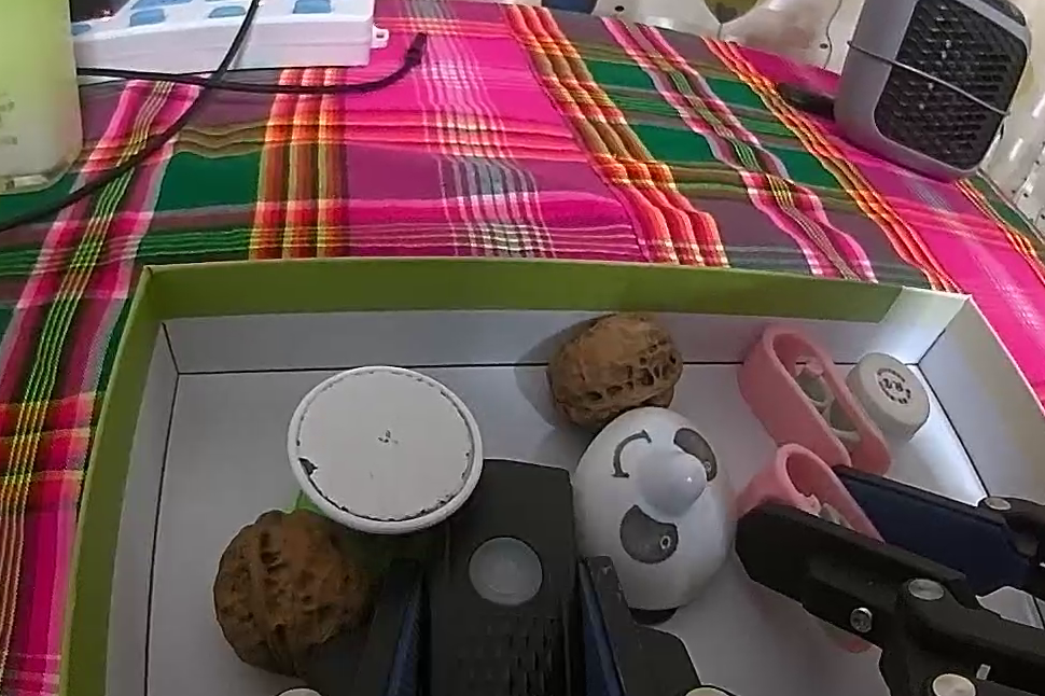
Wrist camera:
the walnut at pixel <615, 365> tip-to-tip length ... 3.0 cm.
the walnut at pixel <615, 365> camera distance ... 14.3 cm.
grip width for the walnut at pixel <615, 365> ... 2.1 cm.
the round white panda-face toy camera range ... 12.7 cm.
